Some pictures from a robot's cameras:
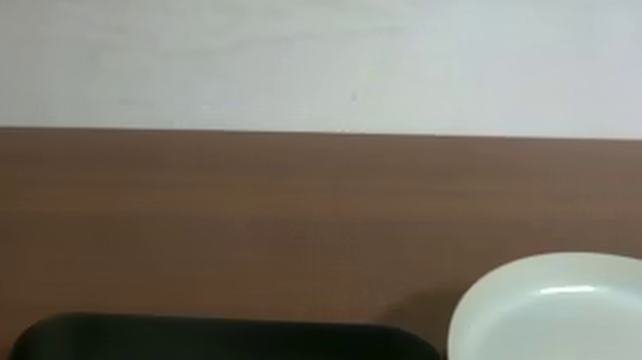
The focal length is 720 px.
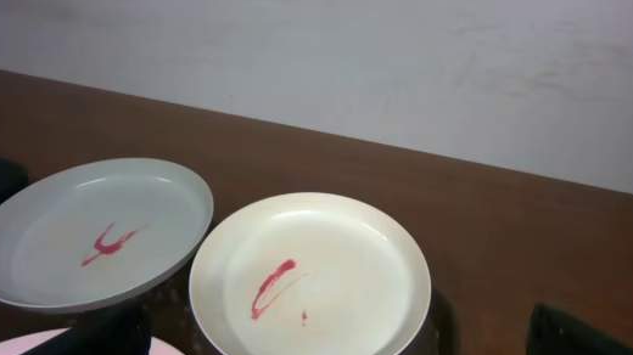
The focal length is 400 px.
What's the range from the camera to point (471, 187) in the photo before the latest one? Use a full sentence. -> Judging by eye, point (471, 187) in the photo before the latest one is 57.2 cm from the camera.
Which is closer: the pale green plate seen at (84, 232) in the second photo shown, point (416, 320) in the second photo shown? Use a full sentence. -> Weighing the pale green plate seen at (84, 232) in the second photo shown against point (416, 320) in the second photo shown for camera distance, the nearer is point (416, 320) in the second photo shown.
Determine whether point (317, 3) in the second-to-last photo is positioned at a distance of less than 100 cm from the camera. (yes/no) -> yes
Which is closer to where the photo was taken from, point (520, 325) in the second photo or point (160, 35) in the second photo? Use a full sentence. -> Of point (520, 325) in the second photo and point (160, 35) in the second photo, the lower depth value goes to point (520, 325) in the second photo.
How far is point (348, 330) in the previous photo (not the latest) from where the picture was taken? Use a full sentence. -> Point (348, 330) in the previous photo (not the latest) sits 34.2 cm from the camera.
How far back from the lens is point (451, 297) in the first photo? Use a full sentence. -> The estimated depth of point (451, 297) in the first photo from the camera is 43.6 cm.
